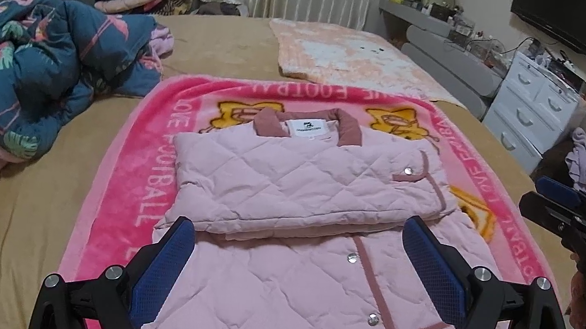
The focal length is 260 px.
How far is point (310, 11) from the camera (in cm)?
249.5
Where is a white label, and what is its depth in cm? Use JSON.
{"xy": [310, 126], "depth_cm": 56.6}
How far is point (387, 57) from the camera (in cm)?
121.4
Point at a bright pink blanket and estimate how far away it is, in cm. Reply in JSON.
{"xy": [132, 192], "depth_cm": 38.9}
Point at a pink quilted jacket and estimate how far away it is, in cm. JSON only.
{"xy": [298, 309], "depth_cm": 26.1}
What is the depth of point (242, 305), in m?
0.26
